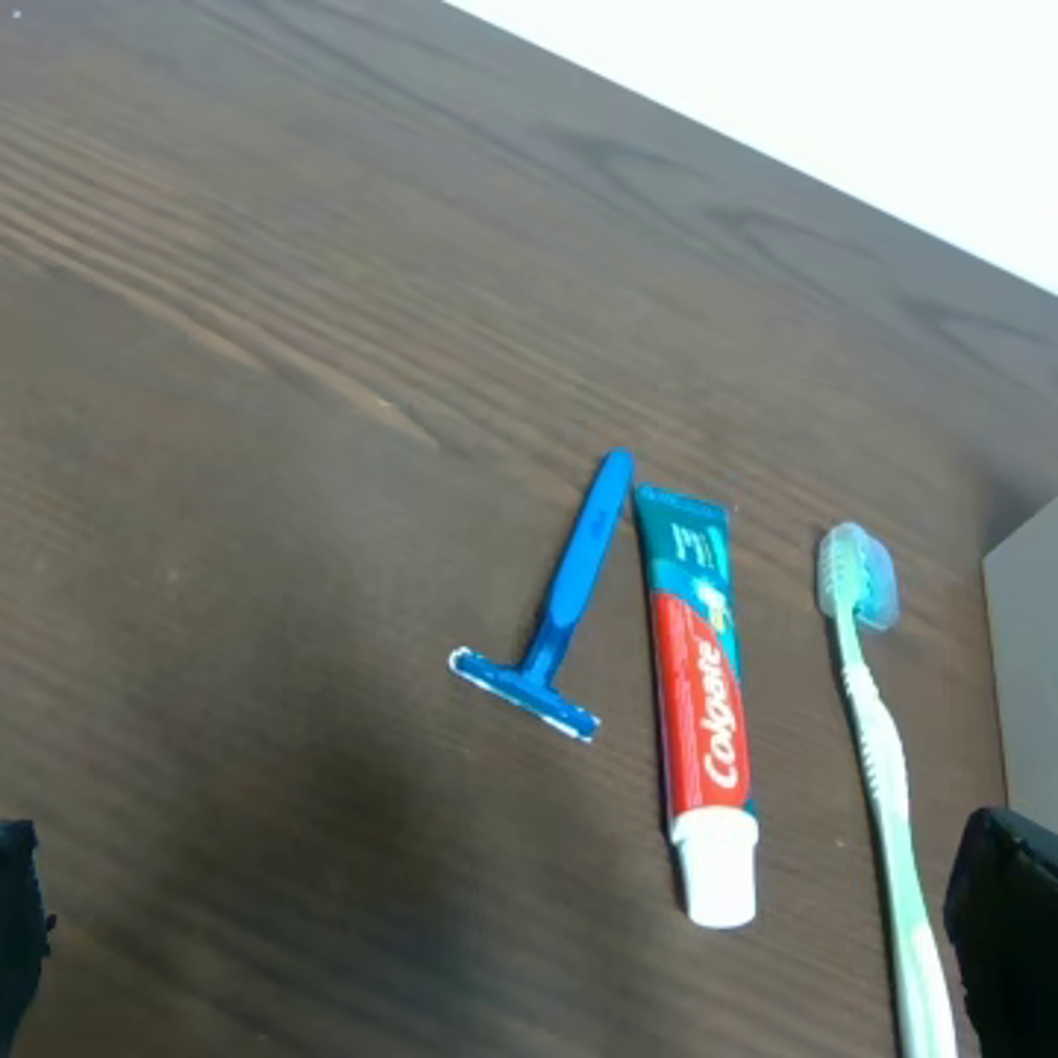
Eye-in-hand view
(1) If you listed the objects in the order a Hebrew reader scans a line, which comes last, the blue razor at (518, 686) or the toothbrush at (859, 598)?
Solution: the blue razor
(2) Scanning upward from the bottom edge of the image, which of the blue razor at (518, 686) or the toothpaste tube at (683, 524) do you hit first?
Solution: the blue razor
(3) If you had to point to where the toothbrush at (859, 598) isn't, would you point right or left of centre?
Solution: left
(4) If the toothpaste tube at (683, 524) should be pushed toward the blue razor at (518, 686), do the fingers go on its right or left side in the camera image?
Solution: right
